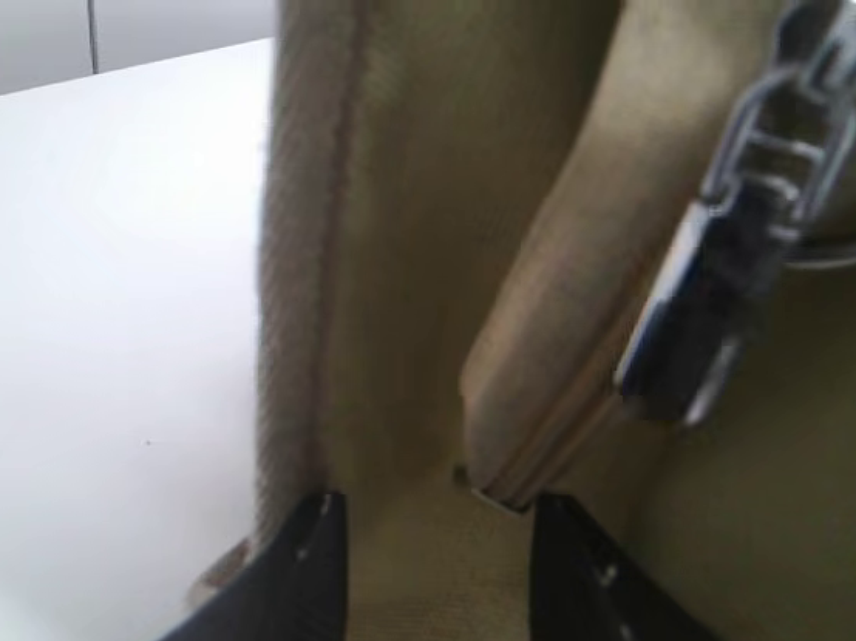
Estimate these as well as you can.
**Operator check: the silver zipper at (x=719, y=295) left or right of TCP?**
right

